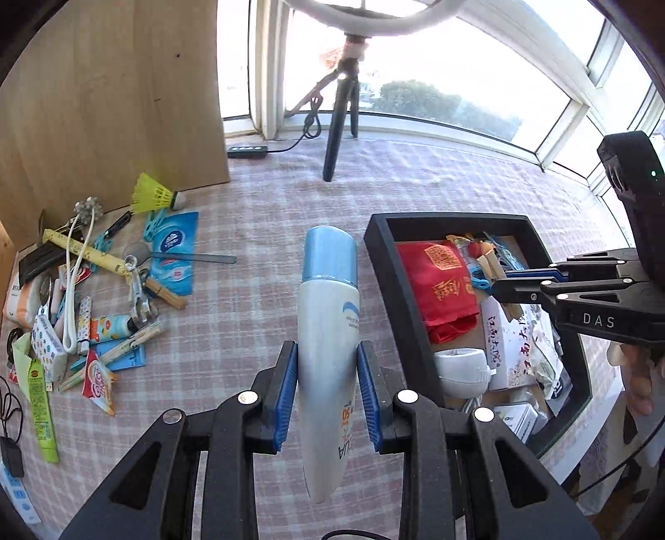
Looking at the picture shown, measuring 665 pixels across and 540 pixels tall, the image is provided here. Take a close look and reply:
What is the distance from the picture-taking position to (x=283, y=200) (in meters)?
0.344

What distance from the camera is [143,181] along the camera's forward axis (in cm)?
27.0

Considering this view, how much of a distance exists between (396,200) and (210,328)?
0.317 meters

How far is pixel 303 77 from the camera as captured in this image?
354mm

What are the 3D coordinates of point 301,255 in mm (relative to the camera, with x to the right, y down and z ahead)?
(-33, -31, 307)

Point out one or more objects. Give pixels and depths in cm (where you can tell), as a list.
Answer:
- black container [374, 233]: 29.6 cm
- tripod [339, 121]: 32.1 cm
- wooden board [104, 96]
- white lotion bottle [328, 332]: 10.4 cm
- power strip [247, 153]: 37.5 cm

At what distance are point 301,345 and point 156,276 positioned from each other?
25.9 centimetres

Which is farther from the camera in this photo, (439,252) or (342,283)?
(439,252)

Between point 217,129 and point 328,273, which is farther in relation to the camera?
point 217,129

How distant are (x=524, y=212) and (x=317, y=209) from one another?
0.470 meters

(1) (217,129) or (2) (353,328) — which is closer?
(2) (353,328)

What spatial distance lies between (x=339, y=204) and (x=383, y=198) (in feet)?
0.238

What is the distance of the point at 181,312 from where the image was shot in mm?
255

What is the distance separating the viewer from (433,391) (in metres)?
0.205

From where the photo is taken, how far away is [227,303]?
0.879 ft

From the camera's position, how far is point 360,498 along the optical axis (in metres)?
0.190

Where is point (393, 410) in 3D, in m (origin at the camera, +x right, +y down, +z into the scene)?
(0.021, 0.042, 0.074)

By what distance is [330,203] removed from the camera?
0.352 meters
